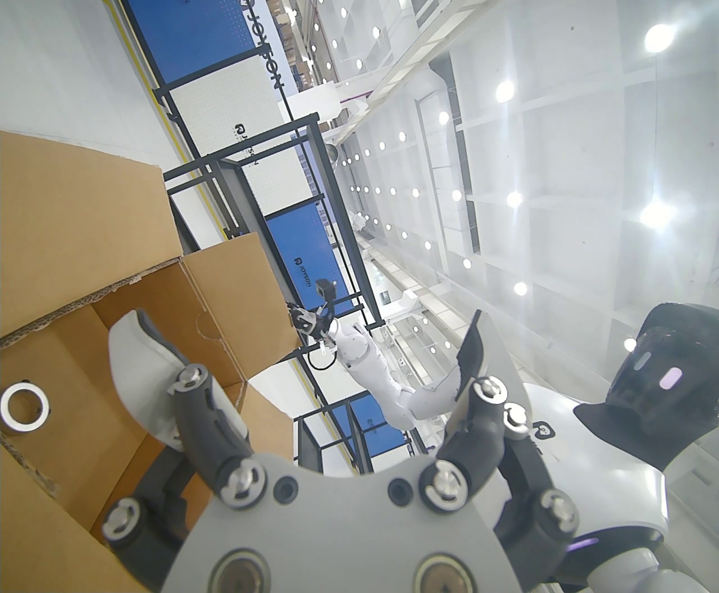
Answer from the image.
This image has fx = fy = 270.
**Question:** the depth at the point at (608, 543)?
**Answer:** about 29.5 centimetres

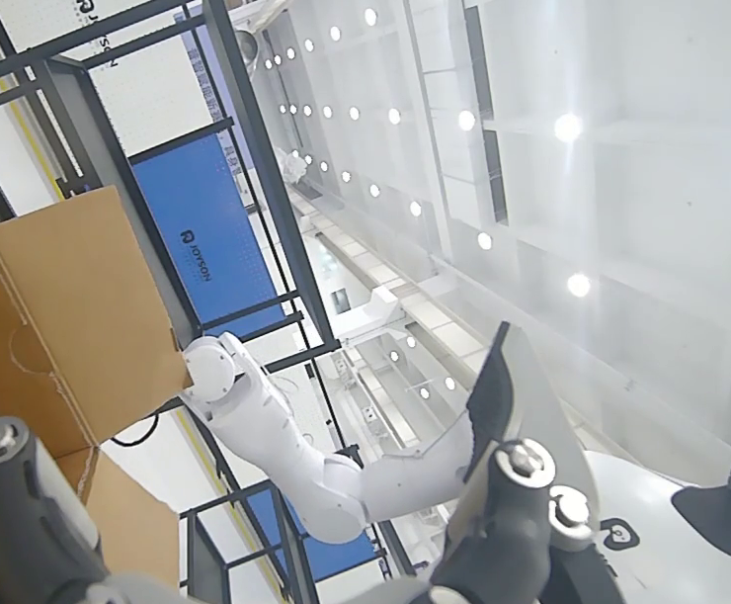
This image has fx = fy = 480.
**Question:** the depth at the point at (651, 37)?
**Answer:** about 418.7 centimetres

